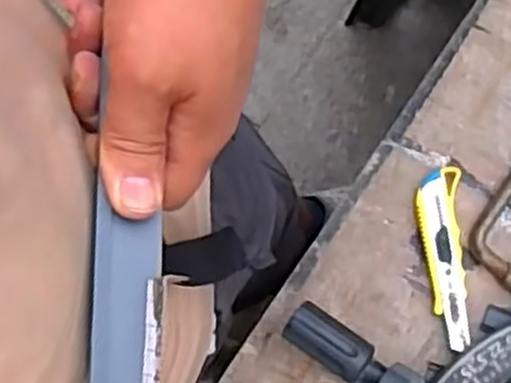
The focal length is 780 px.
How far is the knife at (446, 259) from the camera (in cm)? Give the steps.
Edge pixels: (442, 165), (453, 353)
Actual span across the view ~ 17.3 cm
Span in pixels = sqrt((453 - 442)**2 + (353 - 165)**2) = 188 px
Distance = focal length * actual span / span in pixels = 780 * 17.3 / 188 = 71.8 cm
